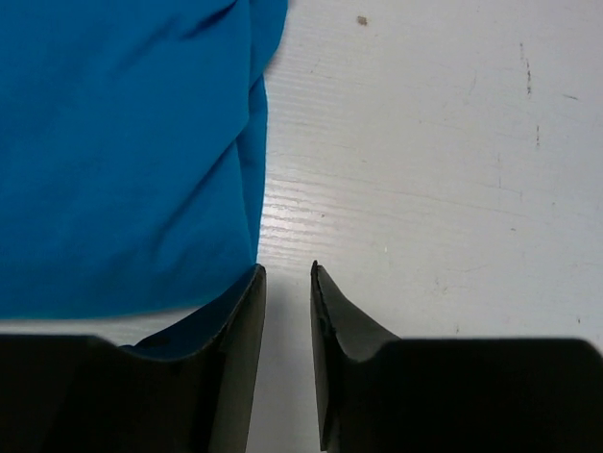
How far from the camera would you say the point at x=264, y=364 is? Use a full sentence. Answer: The estimated depth of the point at x=264, y=364 from the camera is 18.2 centimetres.
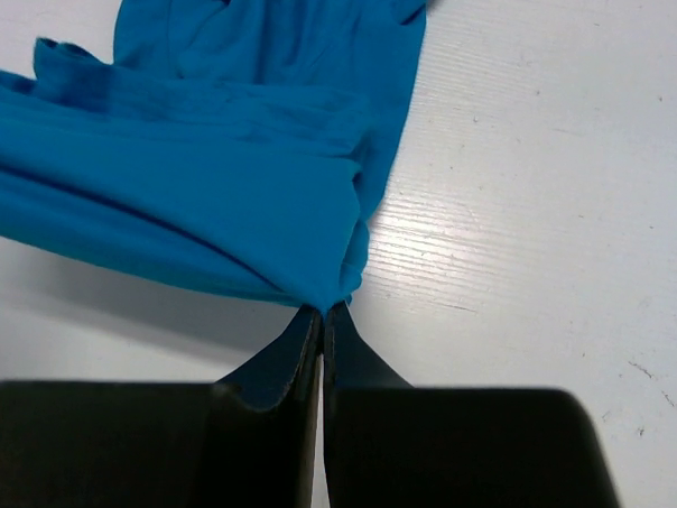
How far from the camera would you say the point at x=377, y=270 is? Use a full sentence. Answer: The estimated depth of the point at x=377, y=270 from the camera is 28.3 centimetres.
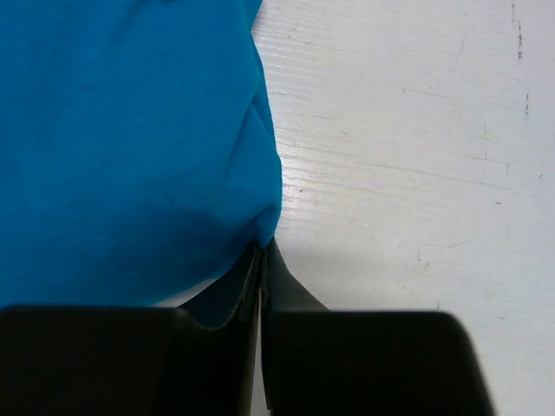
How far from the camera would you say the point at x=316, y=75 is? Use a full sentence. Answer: The estimated depth of the point at x=316, y=75 from the camera is 17.3 centimetres.
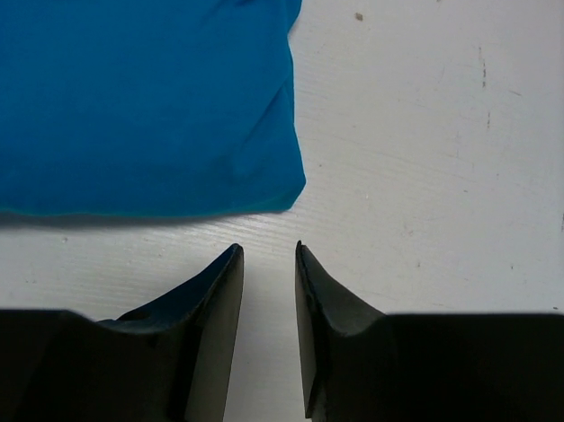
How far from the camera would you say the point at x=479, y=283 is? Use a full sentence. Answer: The estimated depth of the point at x=479, y=283 from the camera is 25.4 centimetres.
